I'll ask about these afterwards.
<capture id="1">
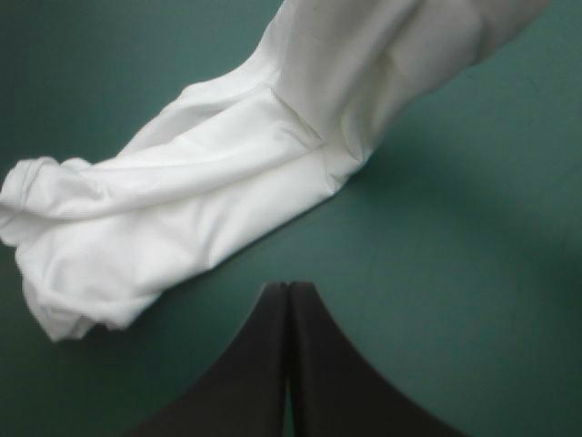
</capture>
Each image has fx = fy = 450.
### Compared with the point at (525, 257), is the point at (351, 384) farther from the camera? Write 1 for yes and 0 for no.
0

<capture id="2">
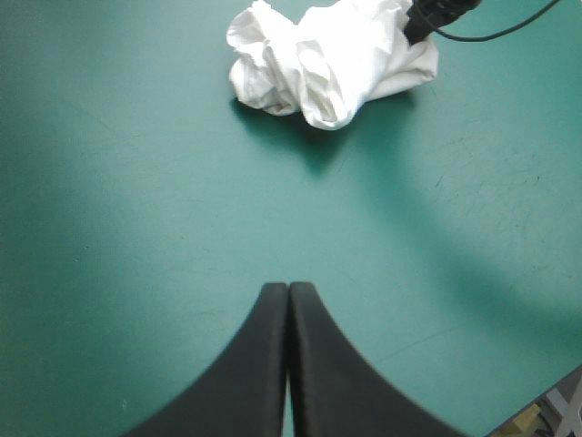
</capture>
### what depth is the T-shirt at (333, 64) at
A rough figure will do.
440 millimetres

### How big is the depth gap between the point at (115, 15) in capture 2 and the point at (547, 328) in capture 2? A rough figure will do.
134 millimetres

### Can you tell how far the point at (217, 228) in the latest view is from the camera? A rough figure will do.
451 millimetres

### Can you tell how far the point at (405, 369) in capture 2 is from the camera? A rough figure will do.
407 millimetres

